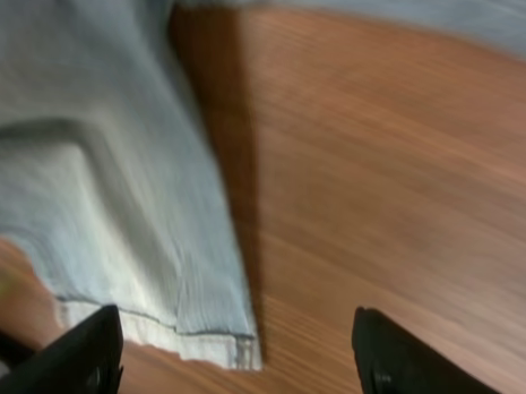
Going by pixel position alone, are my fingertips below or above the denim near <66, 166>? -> below
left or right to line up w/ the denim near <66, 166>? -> left
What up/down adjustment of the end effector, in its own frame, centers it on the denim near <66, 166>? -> 2.3 cm down
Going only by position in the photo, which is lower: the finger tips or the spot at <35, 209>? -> the finger tips
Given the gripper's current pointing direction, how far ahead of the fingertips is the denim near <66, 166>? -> 17.1 cm
